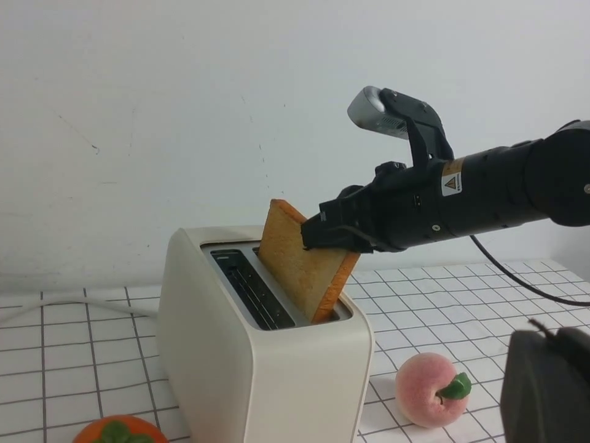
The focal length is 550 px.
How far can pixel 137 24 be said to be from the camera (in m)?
0.652

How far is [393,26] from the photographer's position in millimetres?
754

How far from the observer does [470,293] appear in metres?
0.902

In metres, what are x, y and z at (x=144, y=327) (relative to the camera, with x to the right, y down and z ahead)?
(-0.182, 0.128, 0.686)

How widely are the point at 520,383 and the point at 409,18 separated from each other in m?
0.732

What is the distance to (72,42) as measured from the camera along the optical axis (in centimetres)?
63.8

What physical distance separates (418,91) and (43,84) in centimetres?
49.4

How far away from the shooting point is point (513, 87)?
867 mm

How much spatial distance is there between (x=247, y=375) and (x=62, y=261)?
0.423m

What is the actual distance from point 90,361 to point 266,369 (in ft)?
0.933

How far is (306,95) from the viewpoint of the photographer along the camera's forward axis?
0.755 m

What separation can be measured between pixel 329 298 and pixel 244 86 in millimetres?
362

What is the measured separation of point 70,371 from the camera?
1.951 ft

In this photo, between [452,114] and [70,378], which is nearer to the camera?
[70,378]

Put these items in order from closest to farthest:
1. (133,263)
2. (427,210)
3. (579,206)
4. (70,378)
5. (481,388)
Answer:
1. (579,206)
2. (427,210)
3. (70,378)
4. (481,388)
5. (133,263)

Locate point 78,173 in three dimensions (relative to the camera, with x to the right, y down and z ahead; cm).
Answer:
(-26.3, -5.9, 70.0)

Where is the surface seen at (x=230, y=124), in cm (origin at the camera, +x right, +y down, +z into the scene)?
(-8.4, -12.7, 73.8)

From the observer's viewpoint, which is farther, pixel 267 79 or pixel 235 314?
pixel 267 79

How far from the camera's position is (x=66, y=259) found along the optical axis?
2.425 ft

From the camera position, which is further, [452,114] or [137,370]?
[452,114]

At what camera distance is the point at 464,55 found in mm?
812

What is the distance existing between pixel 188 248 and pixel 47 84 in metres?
0.273

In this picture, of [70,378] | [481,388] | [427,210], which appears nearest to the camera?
[427,210]
